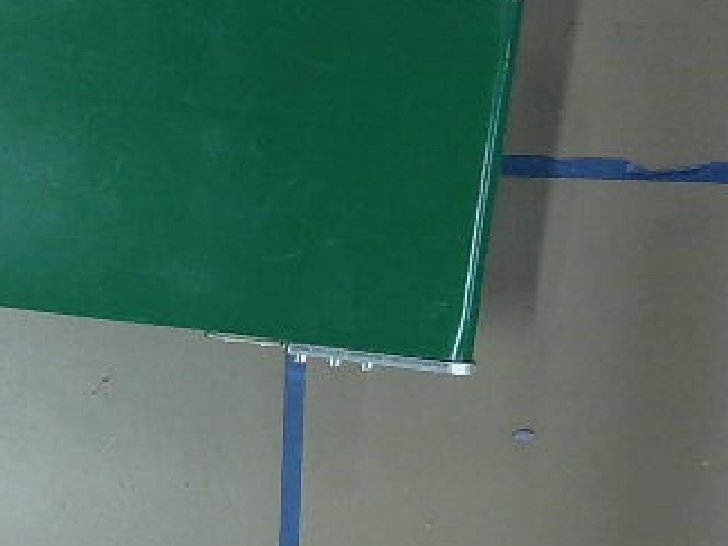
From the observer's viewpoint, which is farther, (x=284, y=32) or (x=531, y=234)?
(x=531, y=234)

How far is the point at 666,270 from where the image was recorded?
507 millimetres

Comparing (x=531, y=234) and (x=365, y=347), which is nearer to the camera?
(x=365, y=347)

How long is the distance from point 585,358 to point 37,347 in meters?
0.269

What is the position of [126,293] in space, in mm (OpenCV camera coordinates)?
(-98, 8, 429)

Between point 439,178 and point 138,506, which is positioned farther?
point 138,506

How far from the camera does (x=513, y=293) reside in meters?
0.507

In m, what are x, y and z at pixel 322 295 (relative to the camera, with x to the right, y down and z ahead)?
(-0.017, 0.009, 0.431)

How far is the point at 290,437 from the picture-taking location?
1.679 feet

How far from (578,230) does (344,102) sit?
145mm

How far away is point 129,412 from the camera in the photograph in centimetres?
50.9

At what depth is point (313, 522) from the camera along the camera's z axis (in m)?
0.516

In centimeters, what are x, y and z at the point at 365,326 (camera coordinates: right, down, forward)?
(0.0, 2.3, 43.2)

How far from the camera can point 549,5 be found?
49.3cm

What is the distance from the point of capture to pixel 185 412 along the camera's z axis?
509mm

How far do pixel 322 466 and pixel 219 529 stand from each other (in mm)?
62

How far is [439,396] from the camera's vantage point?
1.677ft

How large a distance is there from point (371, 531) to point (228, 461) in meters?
0.081

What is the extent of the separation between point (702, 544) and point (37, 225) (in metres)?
0.357

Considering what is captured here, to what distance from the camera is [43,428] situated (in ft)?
1.670

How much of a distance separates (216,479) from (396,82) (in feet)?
0.717
